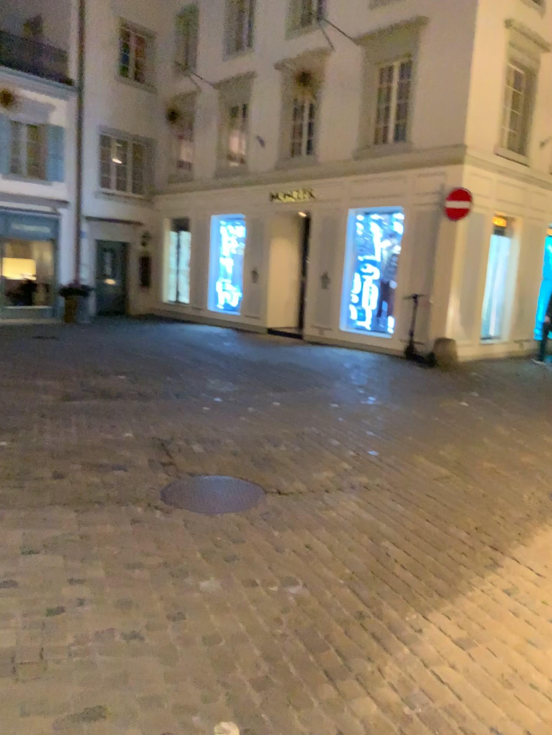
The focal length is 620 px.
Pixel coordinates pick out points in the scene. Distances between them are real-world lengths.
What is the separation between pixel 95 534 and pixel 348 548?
144 cm

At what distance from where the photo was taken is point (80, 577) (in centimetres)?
299

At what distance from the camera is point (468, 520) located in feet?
13.0

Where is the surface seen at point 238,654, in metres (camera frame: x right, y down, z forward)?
(-0.14, 1.16, 2.43)

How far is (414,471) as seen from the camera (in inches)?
194

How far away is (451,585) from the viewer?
309 centimetres

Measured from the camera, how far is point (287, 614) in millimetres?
2744

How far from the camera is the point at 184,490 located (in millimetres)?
4324

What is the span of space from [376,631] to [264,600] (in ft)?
1.75

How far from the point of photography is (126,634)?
2.53m

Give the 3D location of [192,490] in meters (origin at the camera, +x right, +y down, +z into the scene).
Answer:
(-0.58, 0.93, 4.34)

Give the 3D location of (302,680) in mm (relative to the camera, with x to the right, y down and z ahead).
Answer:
(101, 1198, 2297)

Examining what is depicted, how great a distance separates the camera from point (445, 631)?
2670 millimetres

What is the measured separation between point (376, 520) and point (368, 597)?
1026mm

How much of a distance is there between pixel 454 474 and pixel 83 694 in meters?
3.42

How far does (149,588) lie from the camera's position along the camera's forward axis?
2910 millimetres
